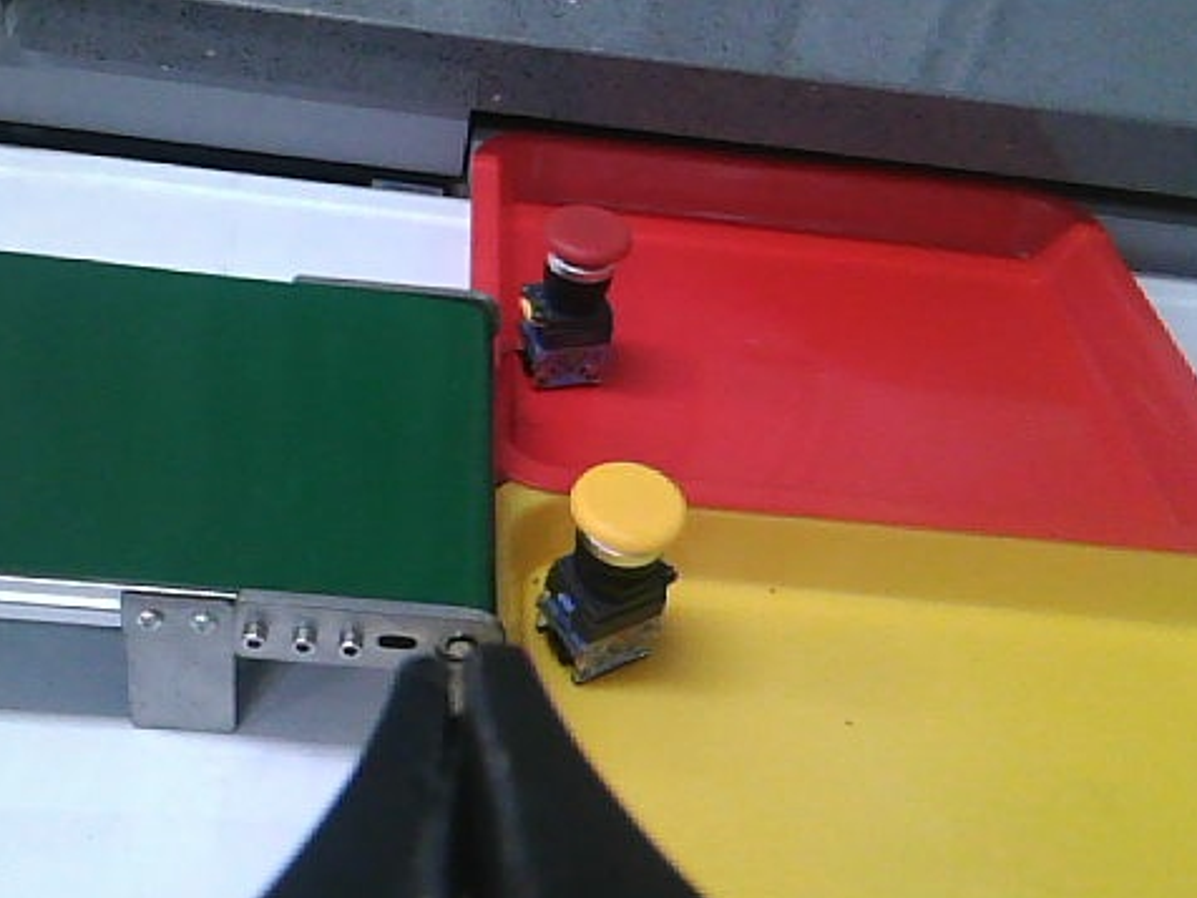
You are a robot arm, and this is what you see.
Where would you grab the red tray near (851, 340), its right or left side, to pull it out toward the nearest side edge of the image?
1. left
2. right
Answer:
2. right
Suppose the metal bracket and the yellow button near (627, 509) switched positions. On which side of the yellow button near (627, 509) would the metal bracket then be, left or right?
1. right
2. left
Answer:
1. right
Which side, left or right, should the arm veer to avoid clipping the metal bracket?
1. left
2. right
Answer:
2. right
Which side edge of the image, right or left, would the red tray near (851, 340) reach first if pushed sideways along the shortest route out?
1. right
2. left
Answer:
1. right
